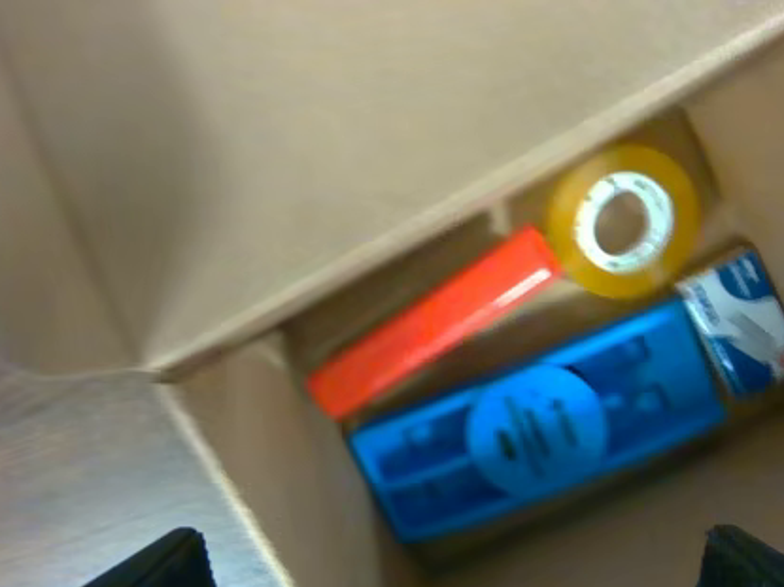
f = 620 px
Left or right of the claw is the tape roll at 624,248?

Right.

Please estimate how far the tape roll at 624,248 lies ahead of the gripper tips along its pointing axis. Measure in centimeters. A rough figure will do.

Approximately 16 centimeters.

